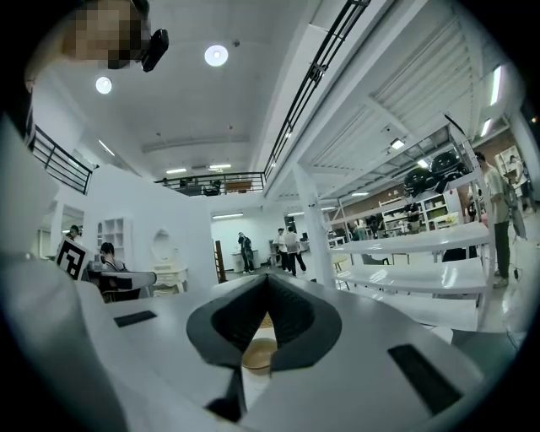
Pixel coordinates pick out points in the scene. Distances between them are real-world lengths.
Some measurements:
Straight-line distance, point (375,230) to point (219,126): 809 centimeters.
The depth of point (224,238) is 476 centimeters.
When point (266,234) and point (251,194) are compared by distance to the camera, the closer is point (251,194).
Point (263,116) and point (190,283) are 519 centimeters apart.
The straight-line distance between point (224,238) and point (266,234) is 170 centimeters.
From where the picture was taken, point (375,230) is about 457 centimeters away.
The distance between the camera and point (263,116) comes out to 378 centimeters.
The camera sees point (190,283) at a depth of 209 centimeters.
